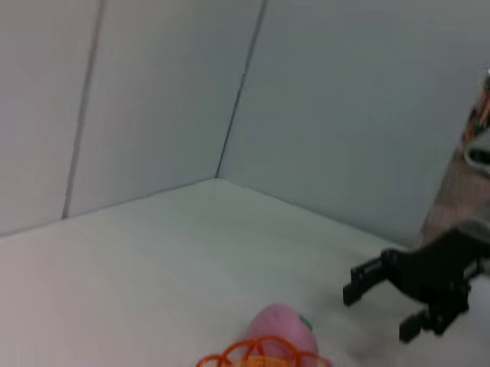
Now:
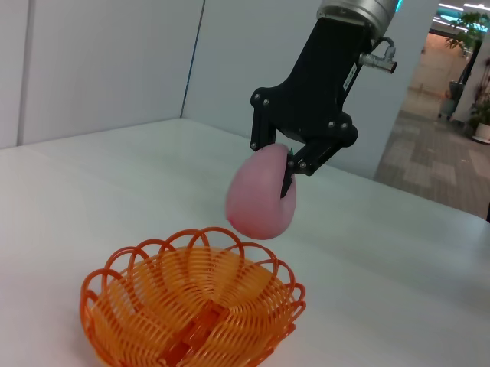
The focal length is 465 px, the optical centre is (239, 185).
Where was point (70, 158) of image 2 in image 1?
[114, 234]
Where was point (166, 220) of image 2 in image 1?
[213, 312]
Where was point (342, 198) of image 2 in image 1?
hidden
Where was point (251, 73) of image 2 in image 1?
[289, 137]
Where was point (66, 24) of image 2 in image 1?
[117, 103]
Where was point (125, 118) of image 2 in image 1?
[165, 184]
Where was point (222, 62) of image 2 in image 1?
[260, 126]
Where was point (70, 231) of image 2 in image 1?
[119, 330]
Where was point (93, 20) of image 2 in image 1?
[143, 96]
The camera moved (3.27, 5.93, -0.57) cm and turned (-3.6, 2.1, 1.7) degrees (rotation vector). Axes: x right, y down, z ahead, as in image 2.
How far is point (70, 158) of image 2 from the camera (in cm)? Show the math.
Match in image 1: (114, 234)
Lens distortion: small
Without the rotation = (114, 234) rotated by (3.6, -2.1, -1.7) degrees = (97, 209)
Shift in y = 209 - 158 = 51 px
Pixels from centre = 209 - 185 = 24 px
Depth = (focal length * move down - pixels from centre * move ahead) / shift = (465 * 5.93 - 24 * (-0.57)) / 51 = (2757.45 - (-13.68)) / 51 = 2771.13 / 51 = 54.3 cm
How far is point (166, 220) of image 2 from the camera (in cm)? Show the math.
Match in image 1: (213, 312)
Lens distortion: small
Without the rotation = (213, 312) rotated by (3.6, -2.1, -1.7) degrees = (200, 282)
Shift in y = 282 - 220 = 62 px
Pixels from centre = 282 - 185 = 97 px
Depth = (focal length * move down - pixels from centre * move ahead) / shift = (465 * 5.93 - 97 * (-0.57)) / 62 = (2757.45 - (-55.29)) / 62 = 2812.74 / 62 = 45.4 cm
